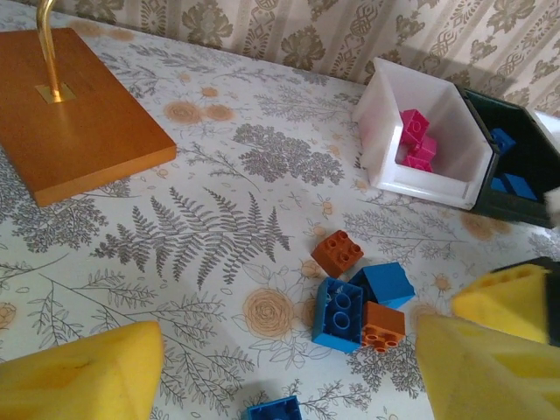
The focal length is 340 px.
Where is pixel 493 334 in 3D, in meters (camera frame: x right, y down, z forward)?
(0.048, 0.028, 0.077)

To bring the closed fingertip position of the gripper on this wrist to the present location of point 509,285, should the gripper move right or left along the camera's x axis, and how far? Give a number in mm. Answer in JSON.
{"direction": "right", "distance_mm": 149}

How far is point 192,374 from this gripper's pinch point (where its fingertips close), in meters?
0.158

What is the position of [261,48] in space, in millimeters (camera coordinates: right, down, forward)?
(-32, -239, 502)

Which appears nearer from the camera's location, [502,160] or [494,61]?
[502,160]

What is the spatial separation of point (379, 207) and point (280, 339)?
191 mm

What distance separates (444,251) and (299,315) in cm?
19.1

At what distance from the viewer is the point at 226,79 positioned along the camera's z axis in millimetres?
441

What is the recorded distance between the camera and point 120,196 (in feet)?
0.936

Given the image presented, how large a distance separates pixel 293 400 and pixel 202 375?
6.1 centimetres

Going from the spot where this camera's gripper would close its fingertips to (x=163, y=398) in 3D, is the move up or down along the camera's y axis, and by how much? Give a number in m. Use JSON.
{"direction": "down", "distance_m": 0.081}

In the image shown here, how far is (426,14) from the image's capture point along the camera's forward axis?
0.488 metres

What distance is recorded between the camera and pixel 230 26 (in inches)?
18.61

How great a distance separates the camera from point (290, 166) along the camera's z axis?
1.224ft

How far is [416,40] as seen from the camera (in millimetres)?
518

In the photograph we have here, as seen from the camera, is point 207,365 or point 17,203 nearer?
point 207,365

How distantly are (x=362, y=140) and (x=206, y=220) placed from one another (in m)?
0.239

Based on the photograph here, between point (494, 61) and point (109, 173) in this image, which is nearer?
point (109, 173)

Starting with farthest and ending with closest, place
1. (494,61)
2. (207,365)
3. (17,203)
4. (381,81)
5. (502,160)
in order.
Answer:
(494,61)
(502,160)
(381,81)
(17,203)
(207,365)

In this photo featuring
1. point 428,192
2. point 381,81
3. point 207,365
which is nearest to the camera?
point 207,365

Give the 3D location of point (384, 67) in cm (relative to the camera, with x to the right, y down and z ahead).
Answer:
(12.9, -18.1, 43.0)

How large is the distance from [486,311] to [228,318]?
183 mm

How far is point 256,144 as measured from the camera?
379 mm

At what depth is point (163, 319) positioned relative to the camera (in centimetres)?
23.6

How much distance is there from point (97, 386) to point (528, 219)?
47.0 cm

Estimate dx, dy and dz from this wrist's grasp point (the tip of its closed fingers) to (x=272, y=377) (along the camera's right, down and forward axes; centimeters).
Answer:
(-0.9, 8.1, 14.0)

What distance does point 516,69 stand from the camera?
1.897ft
